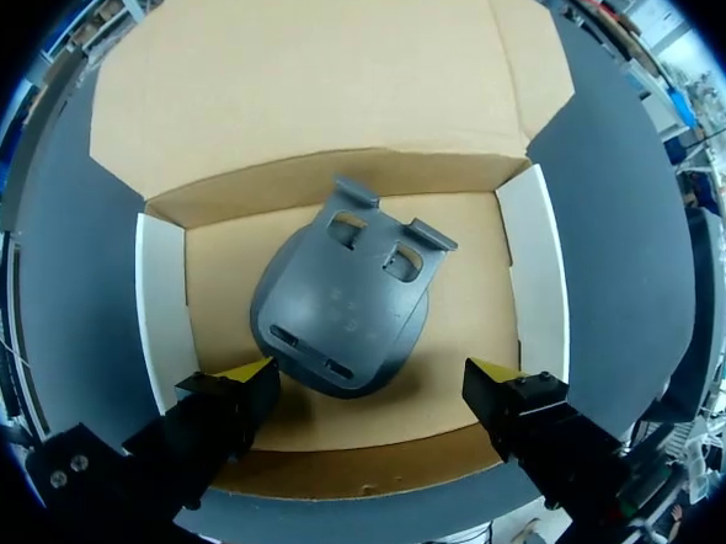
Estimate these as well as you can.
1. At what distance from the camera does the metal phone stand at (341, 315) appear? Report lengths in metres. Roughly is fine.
0.11
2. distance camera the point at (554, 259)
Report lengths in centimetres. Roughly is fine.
10
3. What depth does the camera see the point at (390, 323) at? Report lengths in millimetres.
116
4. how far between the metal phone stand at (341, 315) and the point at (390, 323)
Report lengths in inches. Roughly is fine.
1
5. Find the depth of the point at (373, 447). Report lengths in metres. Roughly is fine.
0.13
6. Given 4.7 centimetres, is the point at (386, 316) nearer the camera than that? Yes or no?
no
